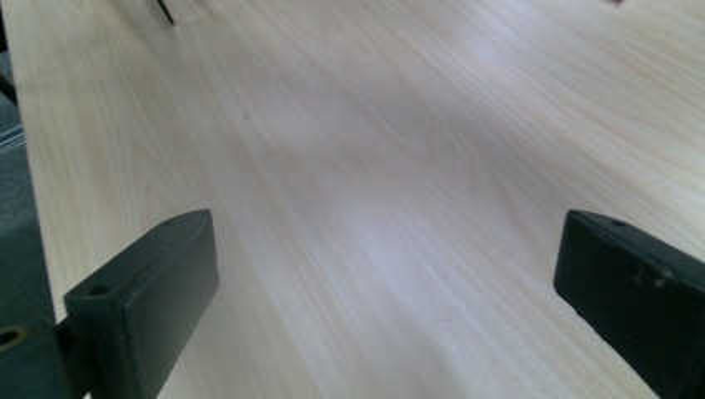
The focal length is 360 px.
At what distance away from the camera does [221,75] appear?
288mm

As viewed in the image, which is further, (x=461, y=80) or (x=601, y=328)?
(x=461, y=80)

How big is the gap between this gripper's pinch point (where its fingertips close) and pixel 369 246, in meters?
0.097

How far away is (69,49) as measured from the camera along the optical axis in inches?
12.67

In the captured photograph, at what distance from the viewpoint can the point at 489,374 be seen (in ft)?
0.562

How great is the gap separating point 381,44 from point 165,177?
0.192 meters

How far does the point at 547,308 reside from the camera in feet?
0.602

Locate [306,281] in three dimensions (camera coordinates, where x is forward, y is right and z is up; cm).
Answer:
(20.0, -2.5, -4.6)

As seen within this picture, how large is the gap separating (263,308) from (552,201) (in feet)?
0.579

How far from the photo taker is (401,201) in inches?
8.64

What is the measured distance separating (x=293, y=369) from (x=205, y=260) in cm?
11.6

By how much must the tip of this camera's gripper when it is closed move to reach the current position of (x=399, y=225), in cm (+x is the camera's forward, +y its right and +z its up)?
(10.0, 1.9, -0.9)

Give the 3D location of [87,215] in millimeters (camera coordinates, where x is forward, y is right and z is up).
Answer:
(233, -172, -11)

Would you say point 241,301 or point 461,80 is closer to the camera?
point 241,301

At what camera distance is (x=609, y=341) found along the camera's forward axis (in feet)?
0.259

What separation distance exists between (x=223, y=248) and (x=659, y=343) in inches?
7.79

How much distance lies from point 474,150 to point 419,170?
0.039 metres

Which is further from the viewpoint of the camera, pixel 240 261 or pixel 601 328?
pixel 240 261

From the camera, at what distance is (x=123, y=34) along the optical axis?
1.070 feet

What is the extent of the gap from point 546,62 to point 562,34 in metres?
0.037

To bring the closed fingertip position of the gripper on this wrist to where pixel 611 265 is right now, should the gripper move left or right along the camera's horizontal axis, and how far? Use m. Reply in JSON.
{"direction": "right", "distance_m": 0.047}

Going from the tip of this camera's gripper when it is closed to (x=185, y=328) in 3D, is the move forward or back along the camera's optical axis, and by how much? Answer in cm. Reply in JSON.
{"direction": "back", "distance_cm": 3.5}

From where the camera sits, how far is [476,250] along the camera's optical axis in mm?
201

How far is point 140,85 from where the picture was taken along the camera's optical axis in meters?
0.290

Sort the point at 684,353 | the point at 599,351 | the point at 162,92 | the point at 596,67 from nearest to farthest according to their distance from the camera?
the point at 684,353
the point at 599,351
the point at 596,67
the point at 162,92

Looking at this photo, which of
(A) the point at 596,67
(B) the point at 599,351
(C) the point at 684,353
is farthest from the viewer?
(A) the point at 596,67

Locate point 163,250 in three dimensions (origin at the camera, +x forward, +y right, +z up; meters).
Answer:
(0.073, -0.038, -0.010)
